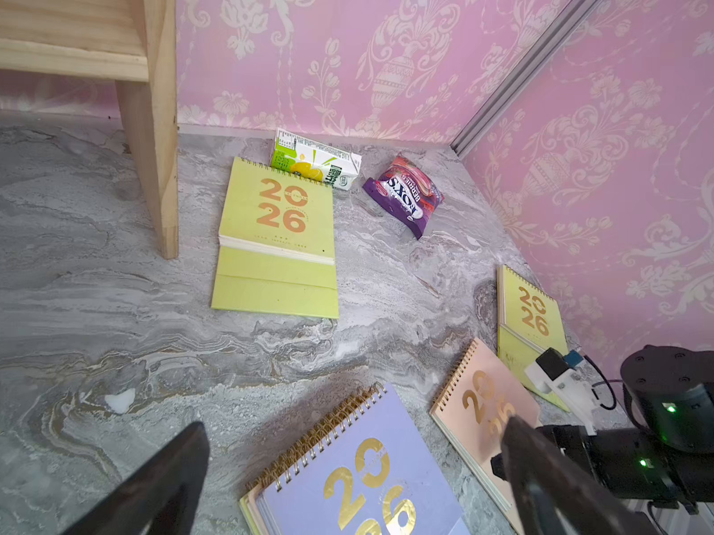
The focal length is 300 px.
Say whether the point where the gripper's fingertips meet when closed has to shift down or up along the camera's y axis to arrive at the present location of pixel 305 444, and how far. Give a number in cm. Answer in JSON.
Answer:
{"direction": "down", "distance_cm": 9.4}

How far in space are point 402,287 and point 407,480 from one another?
0.245 meters

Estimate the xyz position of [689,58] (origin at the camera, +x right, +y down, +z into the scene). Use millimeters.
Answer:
(551, -325, 491)

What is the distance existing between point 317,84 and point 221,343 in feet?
1.339

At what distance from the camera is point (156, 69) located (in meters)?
0.173

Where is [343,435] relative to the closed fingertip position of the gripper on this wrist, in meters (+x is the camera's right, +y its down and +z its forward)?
(-0.012, 0.095, 0.181)

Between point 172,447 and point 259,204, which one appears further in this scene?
point 259,204

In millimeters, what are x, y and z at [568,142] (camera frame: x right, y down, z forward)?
(456, -253, 641)

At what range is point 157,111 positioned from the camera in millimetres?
193

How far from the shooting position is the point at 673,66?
505mm

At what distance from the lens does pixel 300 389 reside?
332 millimetres

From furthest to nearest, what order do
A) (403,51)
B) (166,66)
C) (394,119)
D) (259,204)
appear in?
(394,119), (403,51), (259,204), (166,66)

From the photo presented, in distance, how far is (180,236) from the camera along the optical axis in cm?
35.3

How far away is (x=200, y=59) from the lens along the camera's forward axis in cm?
39.0

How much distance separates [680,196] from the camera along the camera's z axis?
20.68 inches

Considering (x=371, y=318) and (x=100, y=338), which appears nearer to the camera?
(x=100, y=338)

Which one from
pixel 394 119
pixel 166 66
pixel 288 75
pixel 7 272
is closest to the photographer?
pixel 166 66

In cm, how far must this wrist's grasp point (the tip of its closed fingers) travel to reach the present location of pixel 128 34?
23.1

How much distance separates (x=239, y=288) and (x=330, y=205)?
0.186 metres

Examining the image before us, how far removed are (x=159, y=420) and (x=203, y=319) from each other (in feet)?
0.305

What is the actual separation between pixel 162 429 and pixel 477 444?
1.153 ft

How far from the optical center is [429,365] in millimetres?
424

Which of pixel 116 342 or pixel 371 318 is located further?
pixel 371 318

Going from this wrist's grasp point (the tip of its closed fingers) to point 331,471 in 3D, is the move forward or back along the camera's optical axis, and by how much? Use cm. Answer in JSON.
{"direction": "forward", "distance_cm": 16.2}

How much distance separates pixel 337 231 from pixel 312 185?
0.078 meters

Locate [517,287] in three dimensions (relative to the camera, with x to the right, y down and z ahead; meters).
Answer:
(0.312, 0.037, 0.584)

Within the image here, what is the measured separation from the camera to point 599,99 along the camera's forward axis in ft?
1.935
